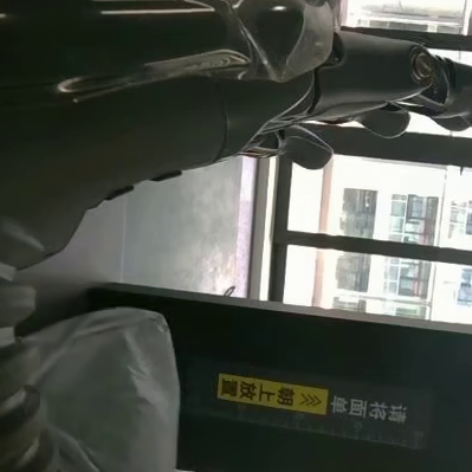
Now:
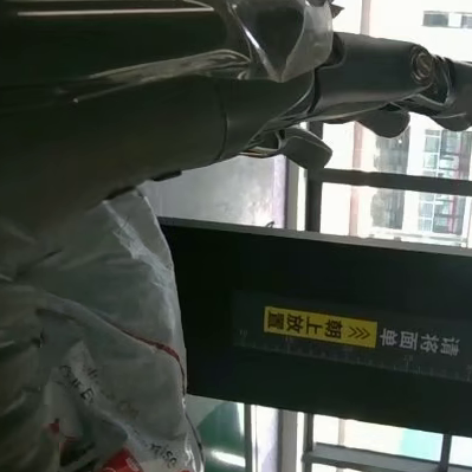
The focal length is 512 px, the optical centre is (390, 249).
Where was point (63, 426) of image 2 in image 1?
out of view
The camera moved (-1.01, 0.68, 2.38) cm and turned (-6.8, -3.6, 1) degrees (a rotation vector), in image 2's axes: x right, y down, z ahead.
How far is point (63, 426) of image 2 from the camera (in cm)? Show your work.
In image 1: out of view, so can't triangulate
Depth ~ 21.4 cm
